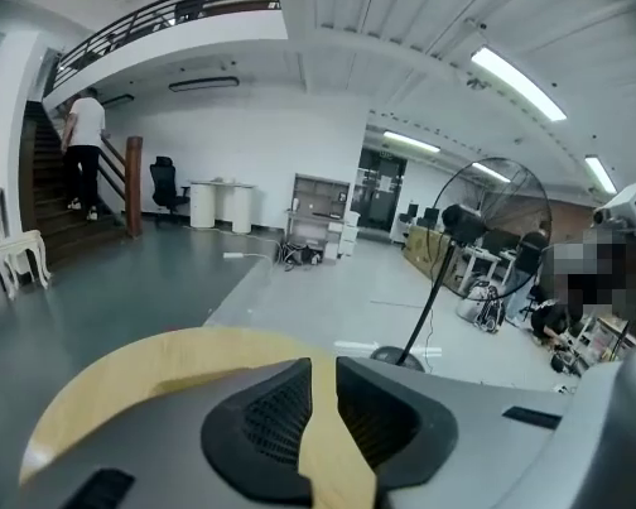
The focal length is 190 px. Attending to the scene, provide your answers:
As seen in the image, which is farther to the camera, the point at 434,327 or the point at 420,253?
the point at 420,253

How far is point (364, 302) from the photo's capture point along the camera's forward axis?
2.04 meters

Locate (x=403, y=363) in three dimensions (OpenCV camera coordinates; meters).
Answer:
(0.610, 0.773, 1.165)

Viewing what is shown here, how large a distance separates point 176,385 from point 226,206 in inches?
134.46

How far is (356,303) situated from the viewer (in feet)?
6.57

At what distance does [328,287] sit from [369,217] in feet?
12.64

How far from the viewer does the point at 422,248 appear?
3.59 m

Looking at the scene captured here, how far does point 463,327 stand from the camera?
1.76 m

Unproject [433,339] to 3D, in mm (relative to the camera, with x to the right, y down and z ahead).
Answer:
(1104, 800, 1541)

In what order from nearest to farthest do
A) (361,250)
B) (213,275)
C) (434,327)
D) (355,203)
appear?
1. (213,275)
2. (434,327)
3. (361,250)
4. (355,203)

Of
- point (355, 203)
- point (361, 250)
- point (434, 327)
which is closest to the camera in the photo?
point (434, 327)

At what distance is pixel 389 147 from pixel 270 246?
13.308 ft

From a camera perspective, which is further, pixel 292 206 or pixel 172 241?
pixel 292 206

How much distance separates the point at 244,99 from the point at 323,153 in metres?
1.65

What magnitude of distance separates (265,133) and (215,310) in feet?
9.55

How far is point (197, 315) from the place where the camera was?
3.130 ft

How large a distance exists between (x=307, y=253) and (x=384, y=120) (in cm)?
314.2

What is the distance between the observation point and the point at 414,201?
198.36 inches

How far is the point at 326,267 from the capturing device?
2.85 m

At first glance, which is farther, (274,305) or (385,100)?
(385,100)

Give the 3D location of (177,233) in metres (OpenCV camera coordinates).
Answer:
(-1.994, -0.323, 2.343)

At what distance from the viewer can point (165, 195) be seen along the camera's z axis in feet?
8.76

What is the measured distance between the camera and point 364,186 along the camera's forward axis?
5275 millimetres
